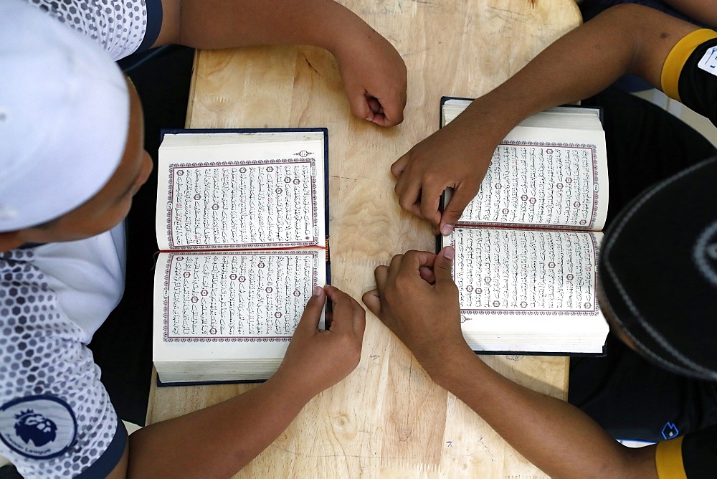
Depth comparison of the spot at column 400, row 368 and the spot at column 700, row 193: the farther is the spot at column 400, row 368.
The direct distance between the thick stack of pages near column 535, row 238 and the spot at column 400, row 368 works out to 20.7 centimetres.
distance from the spot at column 470, row 11 to the spot at column 700, row 193 is roughly 43.8 centimetres
The thick stack of pages near column 535, row 238 sits 84.2 centimetres from the camera.
Measured from the camera, the spot at column 470, row 11 is 92.3 centimetres away.
The image puts the spot at column 547, row 42 at a depth of 92.2 centimetres.
